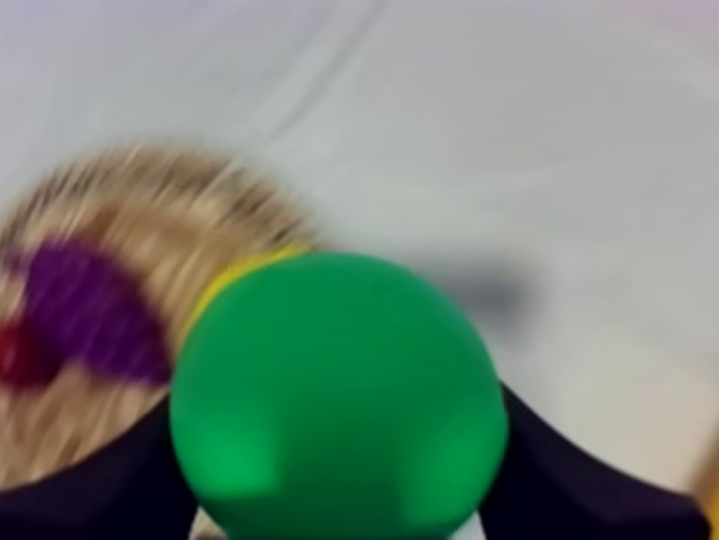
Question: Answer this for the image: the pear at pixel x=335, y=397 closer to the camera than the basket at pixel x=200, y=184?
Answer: yes

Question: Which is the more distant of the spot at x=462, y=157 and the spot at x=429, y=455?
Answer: the spot at x=462, y=157

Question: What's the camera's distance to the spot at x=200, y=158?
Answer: 13.5 inches

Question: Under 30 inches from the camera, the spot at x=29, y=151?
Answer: yes

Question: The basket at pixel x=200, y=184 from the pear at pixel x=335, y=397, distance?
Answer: 11.0 inches

